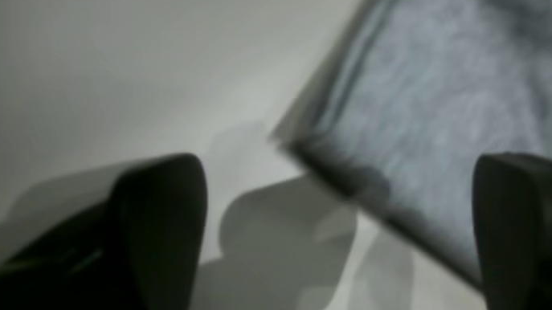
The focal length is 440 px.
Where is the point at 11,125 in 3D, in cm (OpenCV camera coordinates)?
(-5.9, -0.6, 11.1)

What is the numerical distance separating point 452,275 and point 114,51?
133 millimetres

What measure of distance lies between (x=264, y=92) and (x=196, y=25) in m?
0.026

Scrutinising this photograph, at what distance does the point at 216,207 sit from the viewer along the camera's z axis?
126 mm

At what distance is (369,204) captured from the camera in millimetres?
145

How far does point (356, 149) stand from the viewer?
14.6cm

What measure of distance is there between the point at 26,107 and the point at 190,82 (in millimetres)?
39

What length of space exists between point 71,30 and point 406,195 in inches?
4.34

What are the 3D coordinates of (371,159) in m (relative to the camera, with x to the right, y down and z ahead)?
(0.033, 0.001, 0.147)

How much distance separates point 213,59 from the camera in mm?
131

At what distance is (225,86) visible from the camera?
0.432 ft

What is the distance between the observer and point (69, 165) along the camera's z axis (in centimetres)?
11.4

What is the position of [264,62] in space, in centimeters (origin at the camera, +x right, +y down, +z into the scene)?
(-0.3, -2.8, 13.8)

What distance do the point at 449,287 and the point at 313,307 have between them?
0.187ft

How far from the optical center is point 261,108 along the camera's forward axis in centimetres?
13.5

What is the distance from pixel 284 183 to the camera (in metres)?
0.135

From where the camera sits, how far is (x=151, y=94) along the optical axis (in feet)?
0.406

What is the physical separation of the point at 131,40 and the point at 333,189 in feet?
0.233
